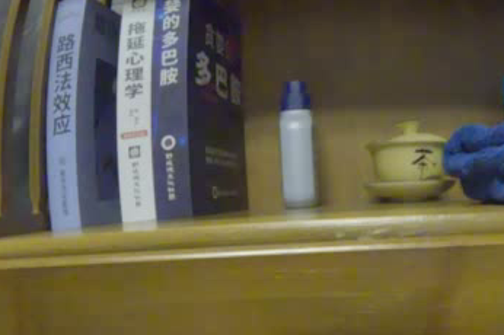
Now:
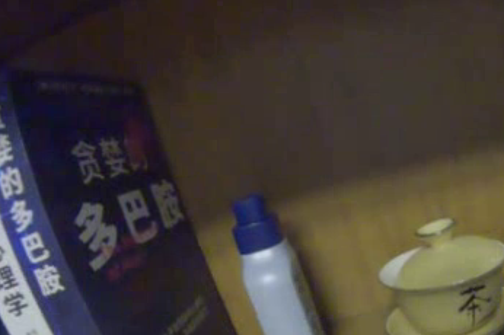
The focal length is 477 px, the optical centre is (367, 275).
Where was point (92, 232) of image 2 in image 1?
[201, 66]
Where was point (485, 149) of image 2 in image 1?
[456, 104]
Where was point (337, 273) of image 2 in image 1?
[335, 159]
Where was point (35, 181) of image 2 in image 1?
[187, 24]
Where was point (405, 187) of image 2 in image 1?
[396, 117]
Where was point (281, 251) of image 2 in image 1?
[307, 115]
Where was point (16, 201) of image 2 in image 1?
[170, 32]
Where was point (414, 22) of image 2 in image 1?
[428, 19]
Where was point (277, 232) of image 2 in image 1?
[308, 104]
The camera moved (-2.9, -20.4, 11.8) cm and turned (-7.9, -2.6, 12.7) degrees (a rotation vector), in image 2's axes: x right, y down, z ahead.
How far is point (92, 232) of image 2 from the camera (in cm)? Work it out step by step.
Match in image 1: (201, 66)
Lens distortion: too large to triangulate
Estimated depth ≈ 24.2 cm
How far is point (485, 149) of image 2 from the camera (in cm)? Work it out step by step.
Match in image 1: (456, 104)
Lens distortion: too large to triangulate
Estimated depth ≈ 36.1 cm
